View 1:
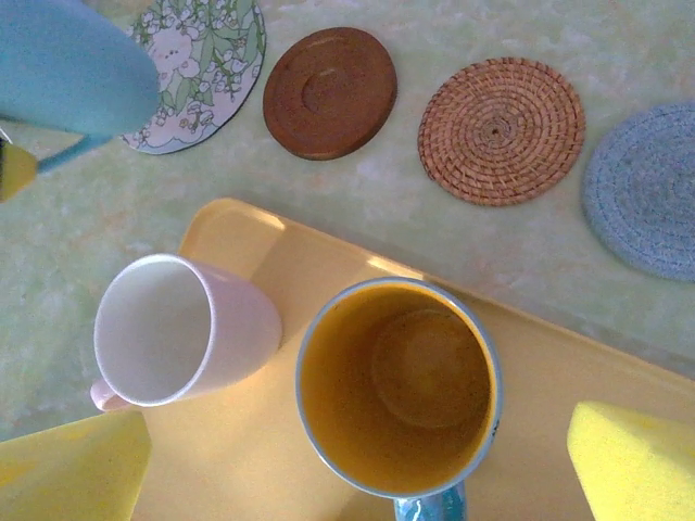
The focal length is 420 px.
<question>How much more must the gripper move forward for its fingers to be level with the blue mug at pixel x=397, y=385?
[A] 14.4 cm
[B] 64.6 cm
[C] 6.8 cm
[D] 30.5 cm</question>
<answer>A</answer>
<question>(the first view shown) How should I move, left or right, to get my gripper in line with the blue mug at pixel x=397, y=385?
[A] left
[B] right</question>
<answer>B</answer>
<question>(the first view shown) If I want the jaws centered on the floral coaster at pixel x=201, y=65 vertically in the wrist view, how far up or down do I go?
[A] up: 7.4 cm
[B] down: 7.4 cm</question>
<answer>A</answer>
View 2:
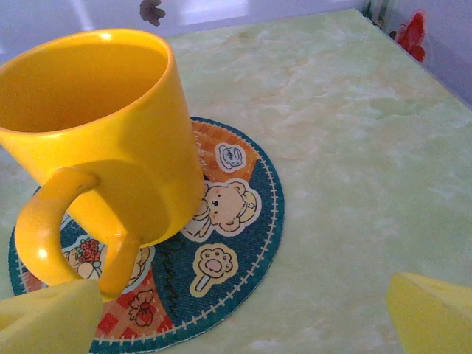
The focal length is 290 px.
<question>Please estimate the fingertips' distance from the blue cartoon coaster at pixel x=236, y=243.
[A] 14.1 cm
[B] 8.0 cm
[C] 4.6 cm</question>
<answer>B</answer>
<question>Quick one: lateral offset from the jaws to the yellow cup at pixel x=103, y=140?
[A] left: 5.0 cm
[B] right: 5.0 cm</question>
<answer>A</answer>
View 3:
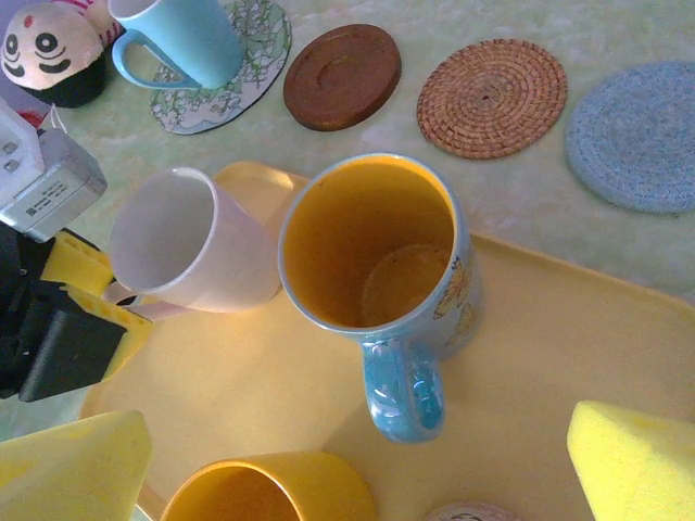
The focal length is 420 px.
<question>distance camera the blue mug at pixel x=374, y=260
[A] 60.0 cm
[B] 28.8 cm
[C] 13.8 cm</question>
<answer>B</answer>
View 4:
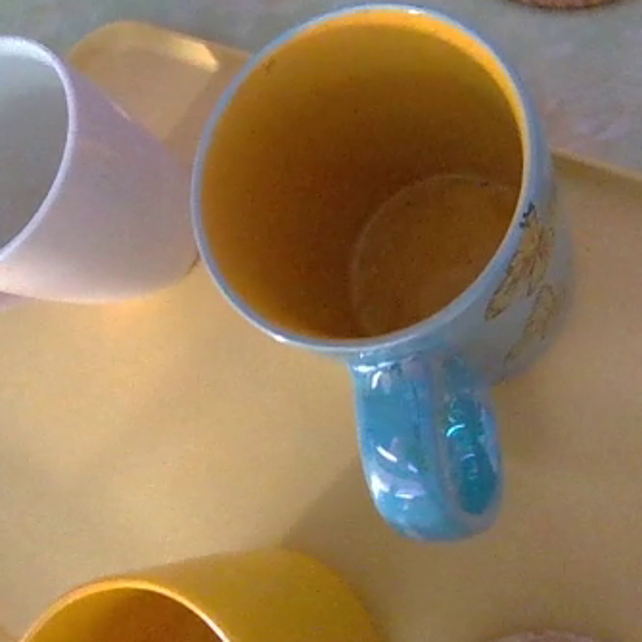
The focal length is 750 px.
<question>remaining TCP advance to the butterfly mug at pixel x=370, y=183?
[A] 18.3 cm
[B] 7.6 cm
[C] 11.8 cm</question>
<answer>A</answer>
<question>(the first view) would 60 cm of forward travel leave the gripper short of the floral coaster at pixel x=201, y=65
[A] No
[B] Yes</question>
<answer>A</answer>
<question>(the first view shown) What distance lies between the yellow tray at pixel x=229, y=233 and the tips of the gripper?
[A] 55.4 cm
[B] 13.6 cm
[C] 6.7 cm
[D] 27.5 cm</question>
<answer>D</answer>
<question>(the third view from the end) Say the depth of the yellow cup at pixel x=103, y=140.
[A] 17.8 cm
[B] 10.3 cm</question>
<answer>B</answer>
